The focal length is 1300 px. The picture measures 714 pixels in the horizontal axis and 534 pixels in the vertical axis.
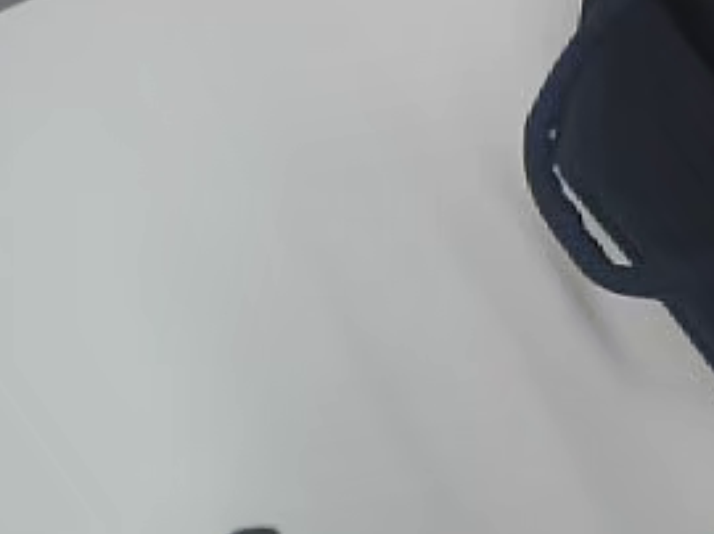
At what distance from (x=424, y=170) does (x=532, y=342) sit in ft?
0.322

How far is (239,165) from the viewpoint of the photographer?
601mm

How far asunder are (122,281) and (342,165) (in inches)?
4.32

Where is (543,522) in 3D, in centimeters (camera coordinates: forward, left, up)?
(50.4, -7.3, -10.0)

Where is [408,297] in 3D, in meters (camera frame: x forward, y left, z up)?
(0.558, -0.022, -0.013)

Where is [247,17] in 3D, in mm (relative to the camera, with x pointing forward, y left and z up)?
(638, 53, 121)

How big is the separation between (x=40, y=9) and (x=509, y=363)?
30.0cm

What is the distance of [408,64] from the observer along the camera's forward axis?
612 millimetres

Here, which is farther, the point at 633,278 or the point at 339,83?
the point at 339,83

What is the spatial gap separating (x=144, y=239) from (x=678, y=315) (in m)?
0.239

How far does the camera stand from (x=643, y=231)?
18.69 inches

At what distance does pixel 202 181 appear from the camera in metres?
0.601

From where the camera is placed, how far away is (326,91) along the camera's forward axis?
0.613 meters

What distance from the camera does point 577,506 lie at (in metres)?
0.505

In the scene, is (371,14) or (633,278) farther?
(371,14)

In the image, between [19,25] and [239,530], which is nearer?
[239,530]

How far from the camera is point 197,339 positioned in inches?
22.22

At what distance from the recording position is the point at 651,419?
516 millimetres

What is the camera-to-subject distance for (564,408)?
52.4 centimetres

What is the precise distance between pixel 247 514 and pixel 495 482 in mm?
100

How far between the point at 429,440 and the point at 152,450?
4.51 inches
